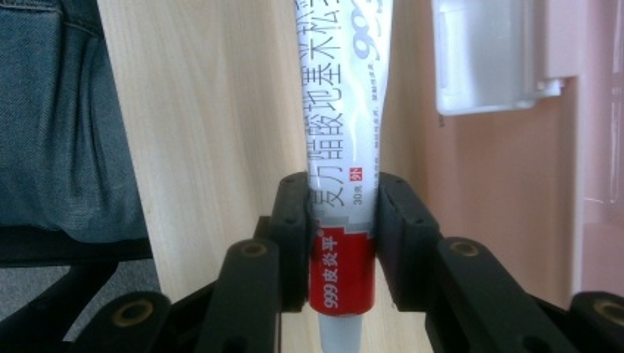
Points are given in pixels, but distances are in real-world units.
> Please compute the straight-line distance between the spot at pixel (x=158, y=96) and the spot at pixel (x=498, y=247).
212 mm
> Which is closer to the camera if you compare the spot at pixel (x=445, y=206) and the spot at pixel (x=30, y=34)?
I'd say the spot at pixel (x=445, y=206).
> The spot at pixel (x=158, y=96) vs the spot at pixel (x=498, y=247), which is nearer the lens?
The spot at pixel (x=498, y=247), it seems.
